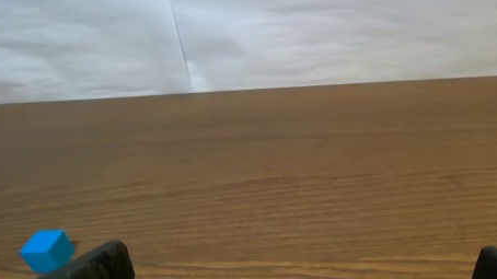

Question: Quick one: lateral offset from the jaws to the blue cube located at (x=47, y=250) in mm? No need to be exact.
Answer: Roughly 231 mm to the left for the blue cube located at (x=47, y=250).

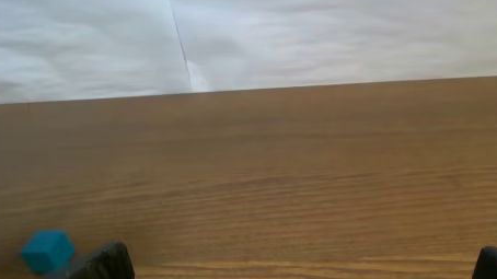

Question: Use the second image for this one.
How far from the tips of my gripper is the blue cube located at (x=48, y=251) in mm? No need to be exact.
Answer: Around 311 mm to the blue cube located at (x=48, y=251).

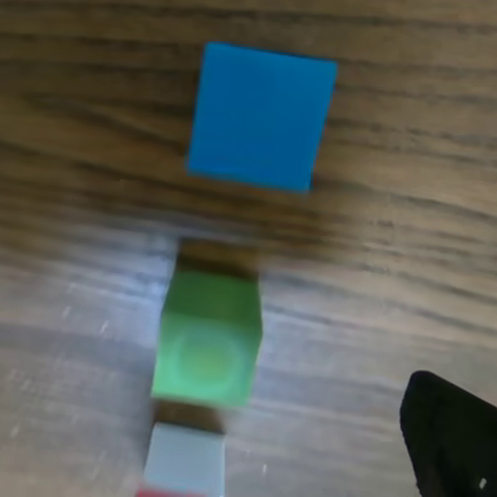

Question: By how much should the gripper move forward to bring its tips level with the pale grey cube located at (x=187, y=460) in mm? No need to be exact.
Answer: About 19 mm.

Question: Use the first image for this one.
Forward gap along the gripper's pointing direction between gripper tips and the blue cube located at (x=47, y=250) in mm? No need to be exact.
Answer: Approximately 129 mm.

